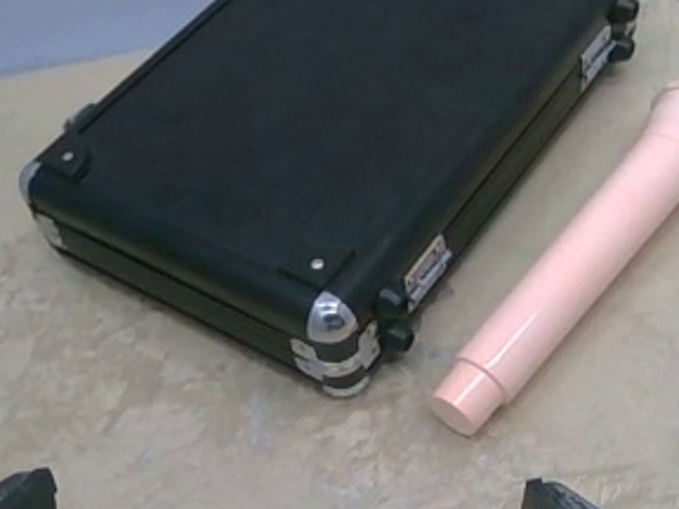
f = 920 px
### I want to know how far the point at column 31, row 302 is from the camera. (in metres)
The depth is 0.490 metres.

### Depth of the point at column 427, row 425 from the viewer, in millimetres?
Maybe 399 millimetres.

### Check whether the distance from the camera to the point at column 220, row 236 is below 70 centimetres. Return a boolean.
True

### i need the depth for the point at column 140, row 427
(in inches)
Its depth is about 16.7 inches.

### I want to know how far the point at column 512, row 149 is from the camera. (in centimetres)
Close to 45.1 centimetres.

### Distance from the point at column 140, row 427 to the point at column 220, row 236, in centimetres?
It's about 9.8 centimetres.

